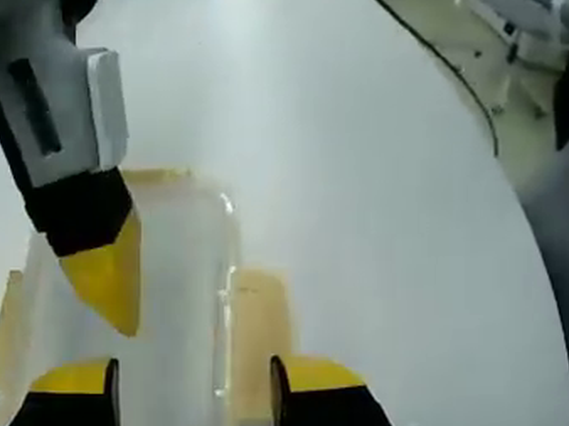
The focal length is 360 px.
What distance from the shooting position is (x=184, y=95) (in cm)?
32.4

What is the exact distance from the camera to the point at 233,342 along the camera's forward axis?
0.200 meters

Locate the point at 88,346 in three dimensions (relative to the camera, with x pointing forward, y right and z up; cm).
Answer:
(18.8, -11.7, -8.6)

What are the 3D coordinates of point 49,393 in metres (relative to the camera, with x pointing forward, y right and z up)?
(0.063, -0.052, -0.045)

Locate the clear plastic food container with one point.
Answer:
(150, 344)

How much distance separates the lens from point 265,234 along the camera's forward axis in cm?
24.3

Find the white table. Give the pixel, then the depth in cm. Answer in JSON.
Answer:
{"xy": [352, 159], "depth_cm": 28.4}

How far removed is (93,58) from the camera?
0.237 feet

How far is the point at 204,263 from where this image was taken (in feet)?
0.747

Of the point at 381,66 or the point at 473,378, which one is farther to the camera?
the point at 381,66

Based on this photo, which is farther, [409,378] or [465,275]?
[465,275]

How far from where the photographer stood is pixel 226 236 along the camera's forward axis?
24.0cm

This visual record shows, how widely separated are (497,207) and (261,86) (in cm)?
24.6

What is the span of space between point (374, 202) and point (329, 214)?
0.037m

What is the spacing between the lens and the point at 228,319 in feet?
0.682

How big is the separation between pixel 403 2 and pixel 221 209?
2707 millimetres

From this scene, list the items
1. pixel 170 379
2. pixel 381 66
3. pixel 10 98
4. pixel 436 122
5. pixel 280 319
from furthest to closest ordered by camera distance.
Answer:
pixel 381 66, pixel 436 122, pixel 280 319, pixel 170 379, pixel 10 98

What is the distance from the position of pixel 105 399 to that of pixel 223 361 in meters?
0.134

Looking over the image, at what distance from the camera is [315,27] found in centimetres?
41.2
